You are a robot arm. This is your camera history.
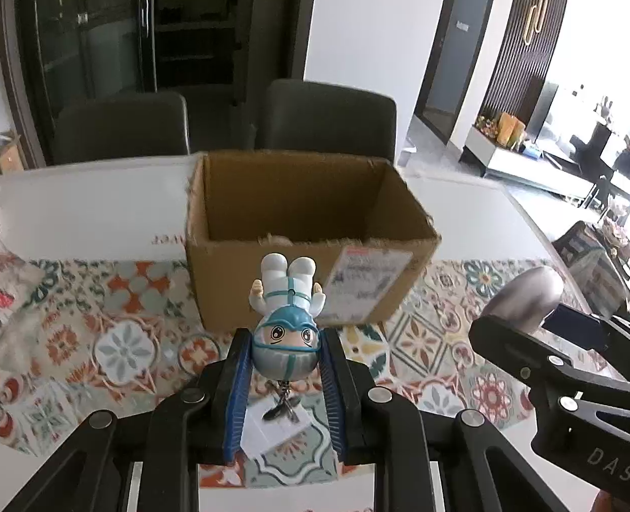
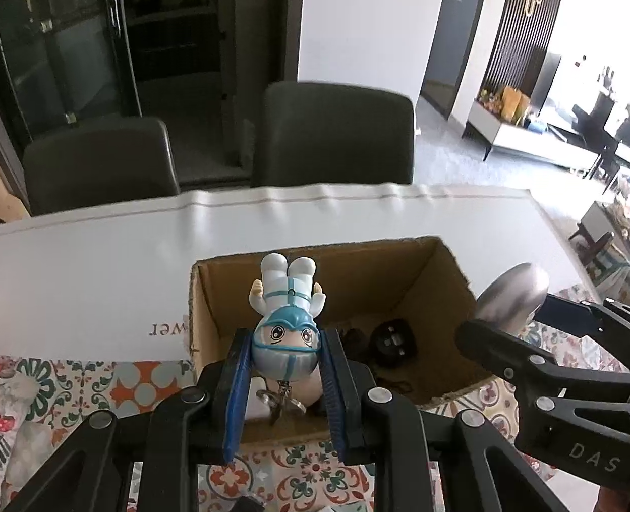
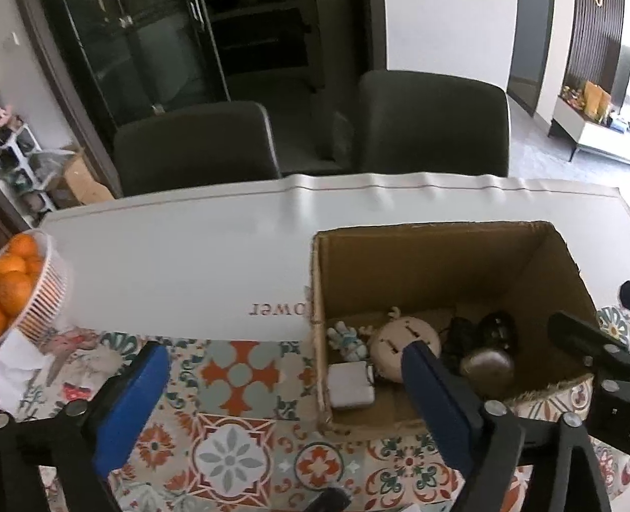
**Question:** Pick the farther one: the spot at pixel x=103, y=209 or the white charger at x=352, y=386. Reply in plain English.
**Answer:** I'd go with the spot at pixel x=103, y=209.

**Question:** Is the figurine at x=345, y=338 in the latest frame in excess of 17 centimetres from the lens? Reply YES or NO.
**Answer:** YES

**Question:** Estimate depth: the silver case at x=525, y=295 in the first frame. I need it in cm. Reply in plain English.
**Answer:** Roughly 12.2 centimetres.

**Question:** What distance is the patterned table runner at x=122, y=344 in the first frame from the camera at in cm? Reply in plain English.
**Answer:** Its depth is about 30.8 centimetres.

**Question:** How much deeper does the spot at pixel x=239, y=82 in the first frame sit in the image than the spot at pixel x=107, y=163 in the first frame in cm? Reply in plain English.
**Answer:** About 91.5 centimetres further away.

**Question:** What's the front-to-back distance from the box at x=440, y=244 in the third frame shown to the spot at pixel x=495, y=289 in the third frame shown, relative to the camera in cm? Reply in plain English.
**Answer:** Something like 6.6 centimetres.

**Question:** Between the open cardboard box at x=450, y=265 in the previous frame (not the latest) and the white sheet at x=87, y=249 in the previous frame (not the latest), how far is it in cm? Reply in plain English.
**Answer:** Approximately 52.0 centimetres.

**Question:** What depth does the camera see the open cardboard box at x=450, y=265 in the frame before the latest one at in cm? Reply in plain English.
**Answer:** Roughly 28.0 centimetres from the viewpoint.

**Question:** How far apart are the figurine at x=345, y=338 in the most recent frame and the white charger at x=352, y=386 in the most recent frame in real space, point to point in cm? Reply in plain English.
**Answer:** About 5.7 centimetres apart.

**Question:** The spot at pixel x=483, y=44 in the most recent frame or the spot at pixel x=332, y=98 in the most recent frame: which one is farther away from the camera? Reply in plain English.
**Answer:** The spot at pixel x=332, y=98 in the most recent frame is further.

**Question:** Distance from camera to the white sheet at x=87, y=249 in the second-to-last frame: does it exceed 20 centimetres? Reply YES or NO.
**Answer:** YES

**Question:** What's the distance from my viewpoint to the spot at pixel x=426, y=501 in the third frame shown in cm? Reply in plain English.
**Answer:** That's 22.6 centimetres.

